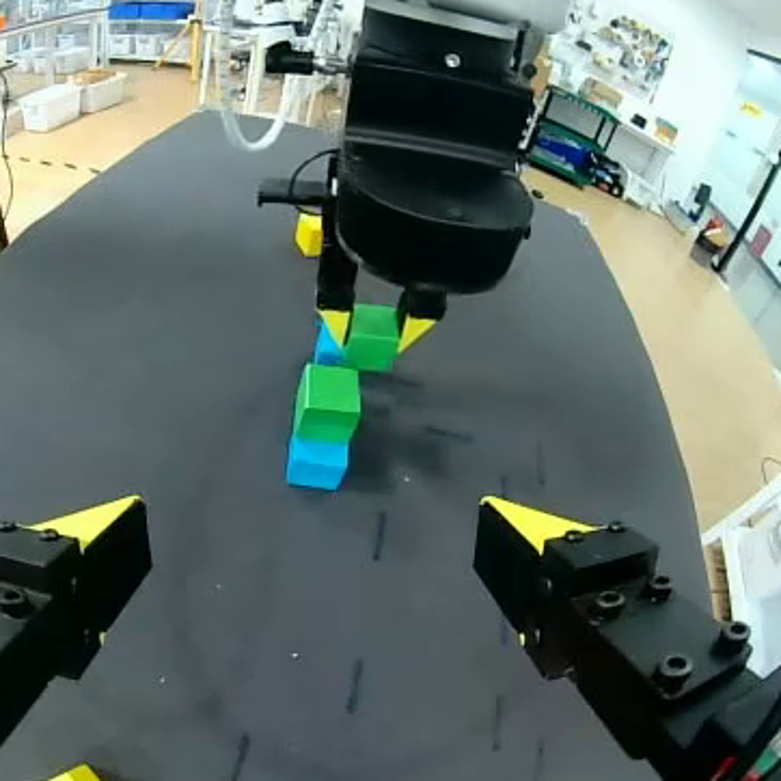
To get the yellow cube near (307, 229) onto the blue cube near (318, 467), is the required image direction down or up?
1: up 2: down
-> 2
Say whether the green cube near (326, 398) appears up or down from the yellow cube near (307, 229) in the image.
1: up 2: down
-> 2
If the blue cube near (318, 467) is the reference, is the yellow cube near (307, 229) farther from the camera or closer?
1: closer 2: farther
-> 2
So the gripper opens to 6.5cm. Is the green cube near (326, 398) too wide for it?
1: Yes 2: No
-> 2
